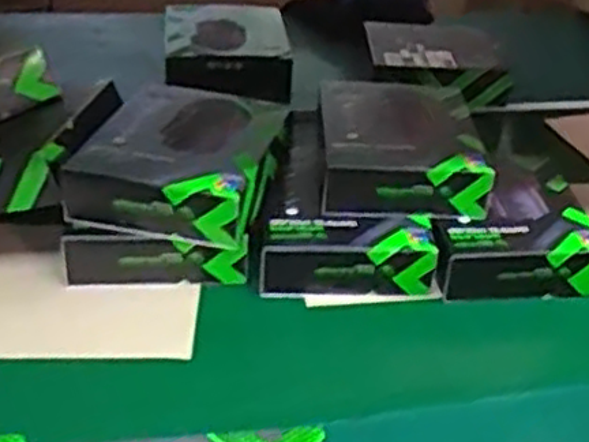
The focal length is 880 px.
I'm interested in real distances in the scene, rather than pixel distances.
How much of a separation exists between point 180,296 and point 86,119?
0.194m

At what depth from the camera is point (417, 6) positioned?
125.3cm

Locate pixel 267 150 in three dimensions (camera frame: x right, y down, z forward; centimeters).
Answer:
(-2.3, -6.4, 79.7)

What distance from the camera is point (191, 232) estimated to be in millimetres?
772

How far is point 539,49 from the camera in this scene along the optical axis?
1.420 m

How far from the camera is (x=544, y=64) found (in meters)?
1.435

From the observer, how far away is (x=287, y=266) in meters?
0.790

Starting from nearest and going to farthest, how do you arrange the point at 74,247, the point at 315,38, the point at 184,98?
1. the point at 74,247
2. the point at 184,98
3. the point at 315,38

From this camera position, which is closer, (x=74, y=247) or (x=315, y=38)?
(x=74, y=247)

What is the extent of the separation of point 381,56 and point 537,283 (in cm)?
43.0

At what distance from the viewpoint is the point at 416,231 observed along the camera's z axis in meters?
0.817

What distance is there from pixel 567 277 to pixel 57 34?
30.71 inches

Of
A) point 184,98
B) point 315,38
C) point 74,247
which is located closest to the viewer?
point 74,247

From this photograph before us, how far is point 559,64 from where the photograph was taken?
142.9 cm

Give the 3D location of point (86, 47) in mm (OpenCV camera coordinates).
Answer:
(-285, -242, 1237)

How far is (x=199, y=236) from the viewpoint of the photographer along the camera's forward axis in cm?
77.3

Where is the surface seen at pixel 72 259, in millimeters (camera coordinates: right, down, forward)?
(-190, 32, 792)

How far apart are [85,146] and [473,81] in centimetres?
52.7

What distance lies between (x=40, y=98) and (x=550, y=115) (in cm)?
63.7

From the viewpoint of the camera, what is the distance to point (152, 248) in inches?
30.90

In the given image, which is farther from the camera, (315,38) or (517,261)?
(315,38)

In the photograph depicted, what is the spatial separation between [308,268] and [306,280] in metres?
0.011
